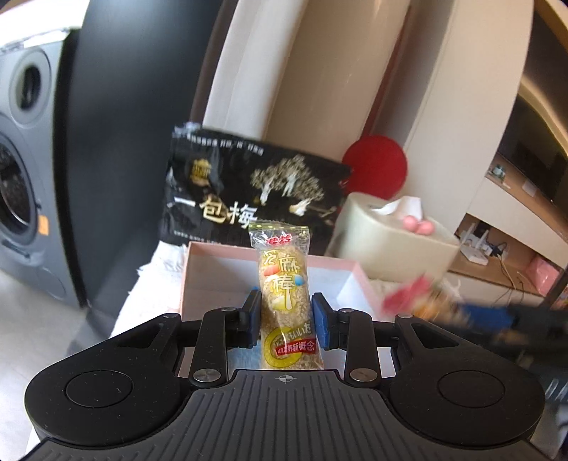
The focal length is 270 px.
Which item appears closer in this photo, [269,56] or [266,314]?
[266,314]

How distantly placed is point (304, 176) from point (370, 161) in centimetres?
41.9

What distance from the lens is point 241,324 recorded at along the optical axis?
0.330ft

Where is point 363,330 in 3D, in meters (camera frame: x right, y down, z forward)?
(0.027, 0.034, 0.085)

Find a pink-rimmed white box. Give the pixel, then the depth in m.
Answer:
(199, 269), 0.268 m

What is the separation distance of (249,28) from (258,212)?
0.897ft

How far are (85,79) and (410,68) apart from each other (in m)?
1.12

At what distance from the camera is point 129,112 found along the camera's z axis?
0.39 meters

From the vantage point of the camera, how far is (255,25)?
0.964 ft

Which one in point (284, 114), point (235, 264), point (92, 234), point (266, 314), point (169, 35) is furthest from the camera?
point (284, 114)

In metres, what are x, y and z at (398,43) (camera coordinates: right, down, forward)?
(0.519, -0.866, 0.902)

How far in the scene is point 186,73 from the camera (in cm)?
34.8

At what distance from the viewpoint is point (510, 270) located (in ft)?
4.81

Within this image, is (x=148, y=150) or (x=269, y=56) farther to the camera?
(x=148, y=150)

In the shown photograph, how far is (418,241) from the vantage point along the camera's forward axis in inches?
14.88

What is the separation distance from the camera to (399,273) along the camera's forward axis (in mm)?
412

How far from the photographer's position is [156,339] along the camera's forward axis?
7.3 centimetres

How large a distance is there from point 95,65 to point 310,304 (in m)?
0.57

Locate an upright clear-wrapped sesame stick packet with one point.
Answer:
(283, 294)
